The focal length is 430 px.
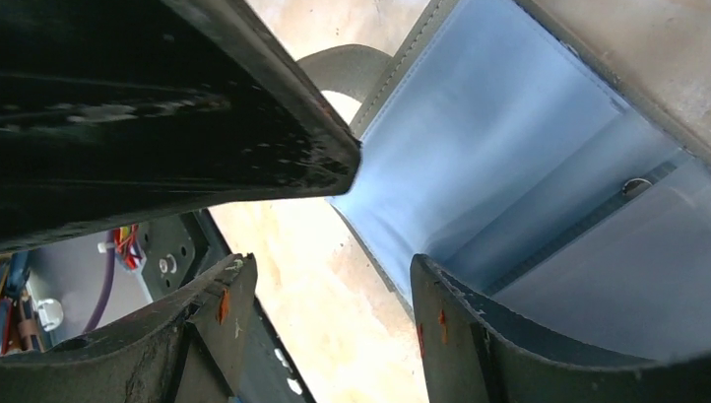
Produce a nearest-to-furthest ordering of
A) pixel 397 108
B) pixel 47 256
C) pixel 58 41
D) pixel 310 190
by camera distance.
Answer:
pixel 58 41 < pixel 310 190 < pixel 397 108 < pixel 47 256

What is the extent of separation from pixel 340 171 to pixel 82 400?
6.0 cm

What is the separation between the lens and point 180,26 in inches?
2.40

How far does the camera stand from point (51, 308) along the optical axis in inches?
21.00

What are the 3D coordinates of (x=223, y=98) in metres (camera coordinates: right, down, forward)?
(-0.023, -0.018, 0.072)

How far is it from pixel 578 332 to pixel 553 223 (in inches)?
1.15

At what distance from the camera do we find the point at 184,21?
0.060 meters

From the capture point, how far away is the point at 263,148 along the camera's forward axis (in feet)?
0.269

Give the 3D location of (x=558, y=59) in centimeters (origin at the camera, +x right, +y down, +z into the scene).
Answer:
(5.1, -3.5, 10.8)

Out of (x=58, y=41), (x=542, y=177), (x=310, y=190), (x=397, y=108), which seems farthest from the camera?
(x=397, y=108)

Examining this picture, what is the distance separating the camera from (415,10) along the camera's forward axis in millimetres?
146

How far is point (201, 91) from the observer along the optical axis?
0.228 feet

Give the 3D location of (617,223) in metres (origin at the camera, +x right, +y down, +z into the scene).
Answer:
(0.064, 0.005, 0.105)

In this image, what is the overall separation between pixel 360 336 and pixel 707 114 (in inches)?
5.63

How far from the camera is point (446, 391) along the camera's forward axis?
0.105 metres

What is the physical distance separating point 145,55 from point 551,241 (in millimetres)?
107

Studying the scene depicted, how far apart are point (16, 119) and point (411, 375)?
15.8 cm

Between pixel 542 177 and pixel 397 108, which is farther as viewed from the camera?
pixel 397 108

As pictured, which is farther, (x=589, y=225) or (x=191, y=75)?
(x=589, y=225)

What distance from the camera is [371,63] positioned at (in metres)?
0.160

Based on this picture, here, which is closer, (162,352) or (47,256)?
(162,352)

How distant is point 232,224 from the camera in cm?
24.4

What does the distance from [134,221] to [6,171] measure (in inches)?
0.84
